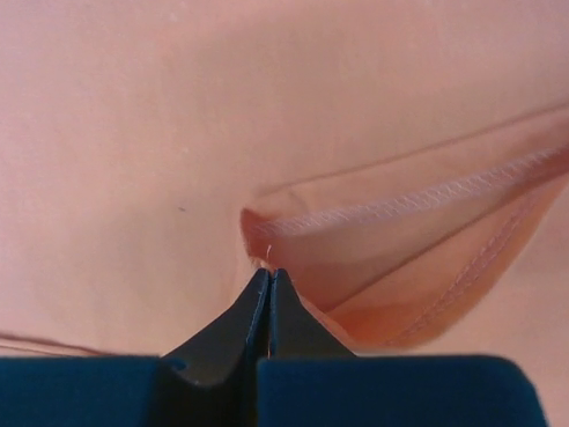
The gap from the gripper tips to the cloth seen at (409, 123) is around 2.7 inches.
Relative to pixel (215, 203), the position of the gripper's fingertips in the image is lower.
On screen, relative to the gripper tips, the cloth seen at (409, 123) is higher.
